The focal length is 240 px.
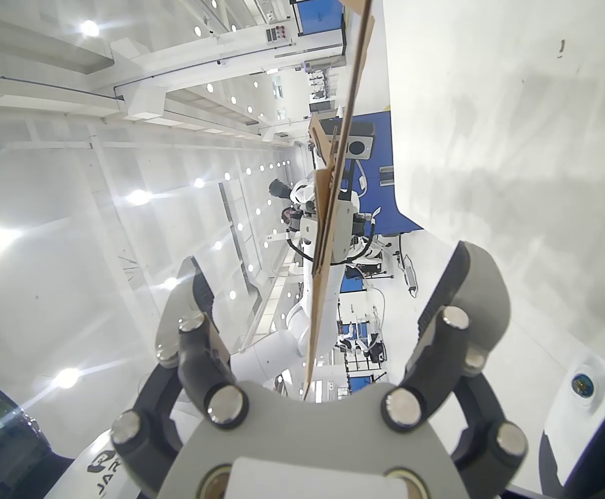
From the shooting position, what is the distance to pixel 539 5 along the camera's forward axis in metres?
0.153

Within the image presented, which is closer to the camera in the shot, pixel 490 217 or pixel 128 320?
pixel 490 217

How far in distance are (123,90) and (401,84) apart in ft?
16.520

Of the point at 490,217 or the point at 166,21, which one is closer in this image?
the point at 490,217

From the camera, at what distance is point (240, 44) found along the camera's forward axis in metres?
3.828

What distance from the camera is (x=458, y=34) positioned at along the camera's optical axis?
0.268m

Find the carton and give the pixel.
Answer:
(319, 310)

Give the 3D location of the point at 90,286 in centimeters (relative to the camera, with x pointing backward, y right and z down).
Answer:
(-333.0, -295.7, 51.7)

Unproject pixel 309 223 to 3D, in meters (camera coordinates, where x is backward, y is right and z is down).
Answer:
(-0.283, 0.011, -0.032)

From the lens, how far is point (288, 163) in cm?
683.4

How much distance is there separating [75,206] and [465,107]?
4.536 m

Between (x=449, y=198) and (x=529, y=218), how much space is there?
144mm

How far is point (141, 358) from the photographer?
3.761m

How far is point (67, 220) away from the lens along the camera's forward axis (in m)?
3.178

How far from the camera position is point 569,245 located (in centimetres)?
16.7

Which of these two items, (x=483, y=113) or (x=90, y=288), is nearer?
(x=483, y=113)

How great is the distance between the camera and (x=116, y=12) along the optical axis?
322.1 centimetres

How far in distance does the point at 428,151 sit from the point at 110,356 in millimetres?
4532
